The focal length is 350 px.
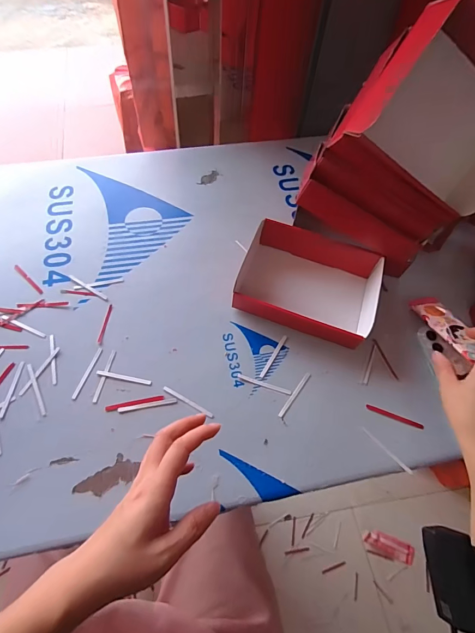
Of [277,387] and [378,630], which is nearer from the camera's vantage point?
[277,387]

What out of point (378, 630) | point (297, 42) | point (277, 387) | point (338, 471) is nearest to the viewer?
point (338, 471)

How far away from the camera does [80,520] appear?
0.349 meters

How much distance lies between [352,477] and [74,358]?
35.1 cm

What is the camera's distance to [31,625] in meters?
0.226

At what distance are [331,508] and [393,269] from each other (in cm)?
74.1

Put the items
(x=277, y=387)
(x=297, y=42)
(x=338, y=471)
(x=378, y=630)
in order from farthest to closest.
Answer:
(x=378, y=630) > (x=297, y=42) > (x=277, y=387) > (x=338, y=471)

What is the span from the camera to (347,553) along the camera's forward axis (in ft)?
3.017

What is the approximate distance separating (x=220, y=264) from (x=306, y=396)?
226 millimetres

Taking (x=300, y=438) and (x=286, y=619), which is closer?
(x=300, y=438)

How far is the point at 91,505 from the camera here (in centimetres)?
35.7

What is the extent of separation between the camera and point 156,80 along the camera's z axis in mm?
768

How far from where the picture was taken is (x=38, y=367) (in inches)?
16.34

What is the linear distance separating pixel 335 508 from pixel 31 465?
33.12 inches

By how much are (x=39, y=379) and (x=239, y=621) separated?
1.254 feet

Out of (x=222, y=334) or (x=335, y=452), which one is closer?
(x=335, y=452)

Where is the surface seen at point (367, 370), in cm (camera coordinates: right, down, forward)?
(16.4, 6.8, 45.1)

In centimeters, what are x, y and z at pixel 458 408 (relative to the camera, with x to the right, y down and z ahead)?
(22.2, 9.2, 36.3)

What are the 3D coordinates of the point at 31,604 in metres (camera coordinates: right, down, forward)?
(-0.139, 0.193, 0.235)

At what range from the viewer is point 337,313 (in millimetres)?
489

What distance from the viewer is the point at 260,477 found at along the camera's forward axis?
38.3 centimetres

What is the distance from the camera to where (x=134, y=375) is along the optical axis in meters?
0.426

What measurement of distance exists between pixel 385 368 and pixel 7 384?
46.2 centimetres
